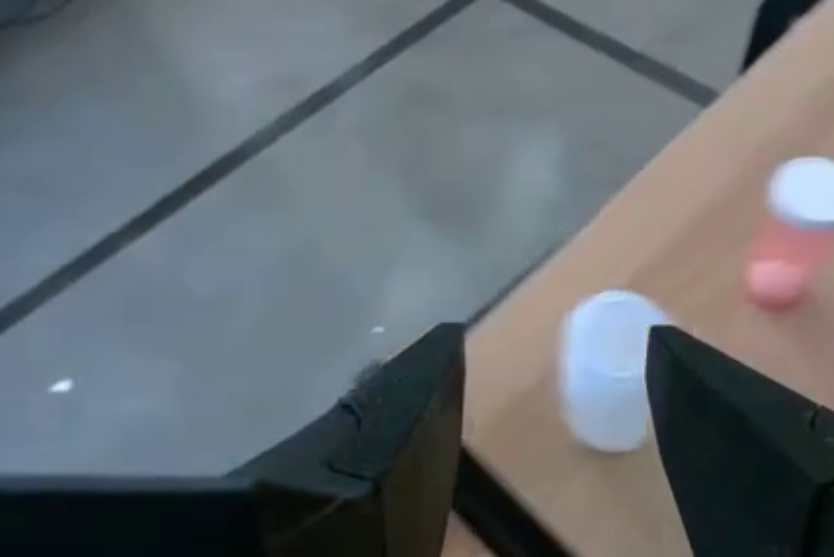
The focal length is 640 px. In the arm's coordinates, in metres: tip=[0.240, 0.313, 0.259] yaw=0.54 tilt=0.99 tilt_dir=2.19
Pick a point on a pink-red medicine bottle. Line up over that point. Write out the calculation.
Pink-red medicine bottle: at (815, 190)
Going straight down, the gripper lands at: (585, 523)
Offset right in the picture: about 0.080 m
Offset up in the picture: about 0.083 m
Picture right, in the arm's axes = (cos(yaw), sin(yaw)) = (cos(0.54), sin(0.54)) = (0.858, 0.514)
Picture up, in the arm's axes = (-sin(yaw), cos(yaw)) = (-0.514, 0.858)
Move = offset right * picture right + offset up * picture up = 0.080 * (0.858, 0.514) + 0.083 * (-0.514, 0.858) = (0.026, 0.112) m
Goal = tip + move = (0.240, 0.313) + (0.026, 0.112) = (0.266, 0.425) m
Length of the move = sqrt(0.026^2 + 0.112^2) = 0.115 m
Lined up before the move (within 0.02 m)? 0.115 >= 0.02, so no
